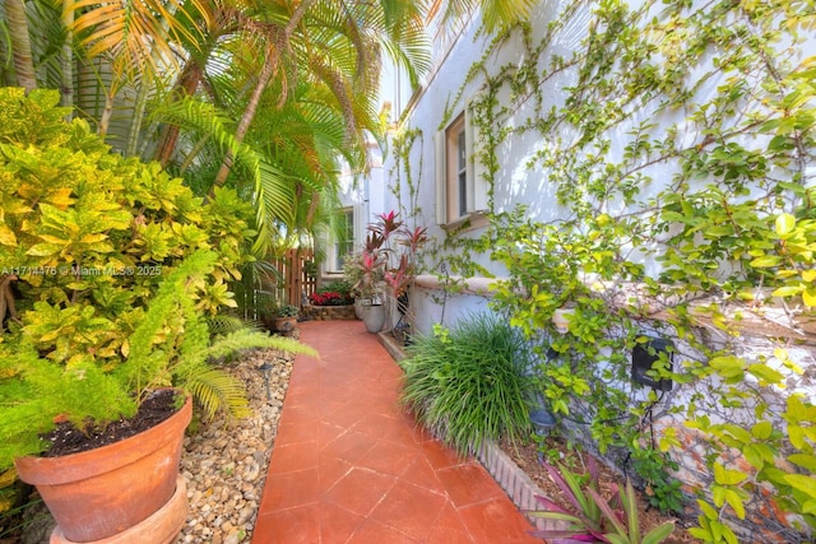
> The terracotta pot rim at (92, 456) or the ornamental grass clump at (471, 382): which one is nearer the camera?
terracotta pot rim
> What's your best estimate of how long the terracotta pot rim at (92, 456) is? (in m) Just the number.
0.50
